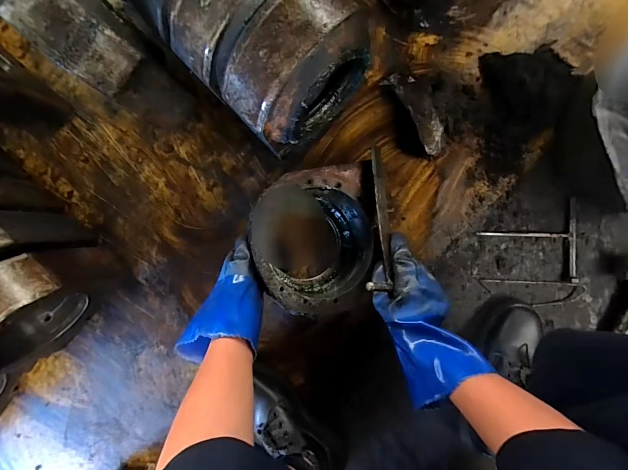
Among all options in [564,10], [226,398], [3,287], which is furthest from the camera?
[564,10]

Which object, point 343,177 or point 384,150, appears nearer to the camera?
point 343,177

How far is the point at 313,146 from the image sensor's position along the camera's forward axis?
602mm

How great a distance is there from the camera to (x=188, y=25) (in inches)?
15.87

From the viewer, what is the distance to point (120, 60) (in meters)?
0.437

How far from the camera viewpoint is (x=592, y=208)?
576 millimetres

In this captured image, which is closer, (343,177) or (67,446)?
(343,177)

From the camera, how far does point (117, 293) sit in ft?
2.116

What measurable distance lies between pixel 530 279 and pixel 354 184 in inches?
14.75

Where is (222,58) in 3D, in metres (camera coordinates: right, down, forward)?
(-0.118, -0.227, 0.414)

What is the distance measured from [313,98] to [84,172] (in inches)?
18.94

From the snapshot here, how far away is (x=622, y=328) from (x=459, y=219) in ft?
1.097

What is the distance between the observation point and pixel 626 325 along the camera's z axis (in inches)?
21.94

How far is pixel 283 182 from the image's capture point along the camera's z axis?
1.569 feet

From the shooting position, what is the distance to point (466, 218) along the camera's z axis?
0.584m

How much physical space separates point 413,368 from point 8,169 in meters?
0.807

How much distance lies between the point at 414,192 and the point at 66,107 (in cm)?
69.6

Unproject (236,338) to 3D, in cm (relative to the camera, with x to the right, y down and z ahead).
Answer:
(-9.6, 12.8, 39.8)

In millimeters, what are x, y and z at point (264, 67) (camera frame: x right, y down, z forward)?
(-59, -201, 384)

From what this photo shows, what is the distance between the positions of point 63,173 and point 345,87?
580 mm

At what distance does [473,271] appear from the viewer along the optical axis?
59.2 cm

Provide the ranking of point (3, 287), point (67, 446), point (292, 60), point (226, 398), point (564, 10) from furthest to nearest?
point (67, 446), point (564, 10), point (3, 287), point (292, 60), point (226, 398)

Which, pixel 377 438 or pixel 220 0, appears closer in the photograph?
pixel 220 0
